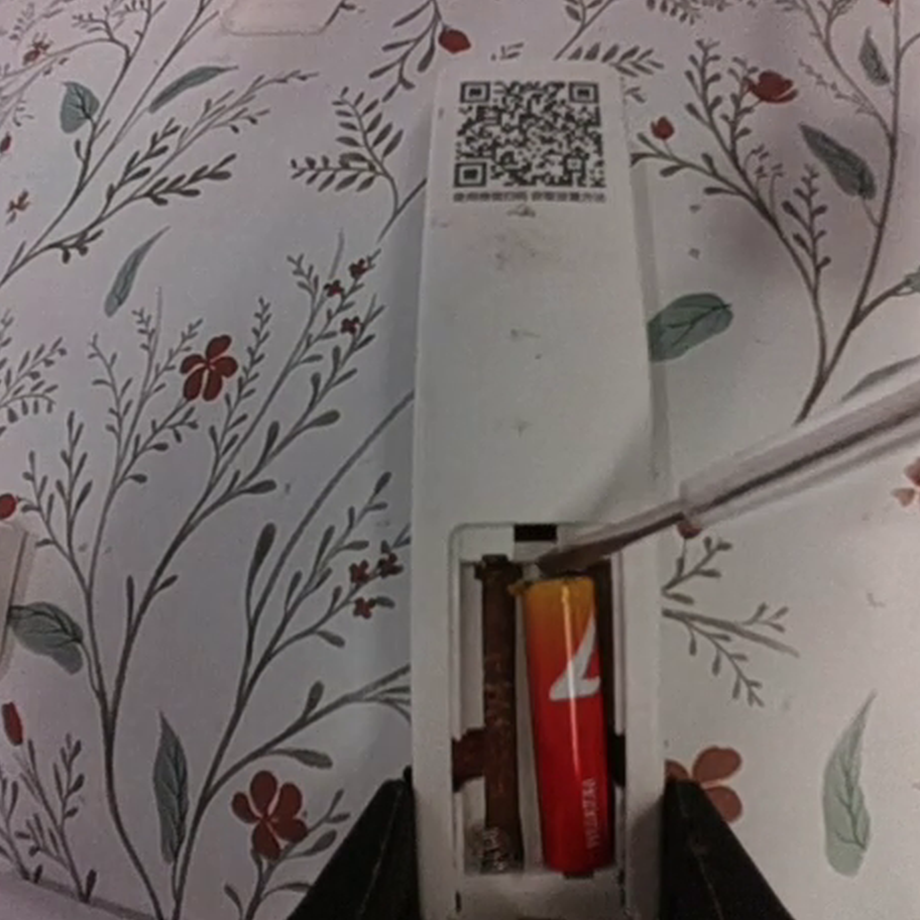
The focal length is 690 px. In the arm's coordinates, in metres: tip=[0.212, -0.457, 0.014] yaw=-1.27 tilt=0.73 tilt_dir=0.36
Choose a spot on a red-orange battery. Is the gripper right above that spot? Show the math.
Red-orange battery: pixel (567, 709)
Where the gripper would land: (540, 812)
Gap right in the picture: about 0.004 m
Gap up in the picture: about 0.017 m
Picture right, in the arm's axes = (cos(yaw), sin(yaw)) = (cos(-1.27), sin(-1.27)) = (0.296, -0.955)
Picture up, in the arm's axes = (-sin(yaw), cos(yaw)) = (0.955, 0.296)
Move = gap right * picture right + gap up * picture up = 0.004 * (0.296, -0.955) + 0.017 * (0.955, 0.296) = (0.017, 0.001) m
Goal = tip + move = (0.212, -0.457) + (0.017, 0.001) = (0.229, -0.456) m
Distance to move = sqrt(0.017^2 + 0.001^2) = 0.017 m
Lined up (within 0.02 m)? 0.017 < 0.02, so yes
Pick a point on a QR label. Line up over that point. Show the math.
QR label: pixel (531, 144)
Where the gripper would land: (540, 812)
Gap right in the picture: about 0.000 m
Gap up in the picture: about 0.106 m
Picture right, in the arm's axes = (cos(yaw), sin(yaw)) = (cos(-1.27), sin(-1.27)) = (0.296, -0.955)
Picture up, in the arm's axes = (-sin(yaw), cos(yaw)) = (0.955, 0.296)
Move = gap right * picture right + gap up * picture up = 0.000 * (0.296, -0.955) + 0.106 * (0.955, 0.296) = (0.101, 0.031) m
Goal = tip + move = (0.212, -0.457) + (0.101, 0.031) = (0.313, -0.426) m
Distance to move = sqrt(0.101^2 + 0.031^2) = 0.106 m
Lined up to begin with (within 0.02 m)? 0.106 >= 0.02, so no
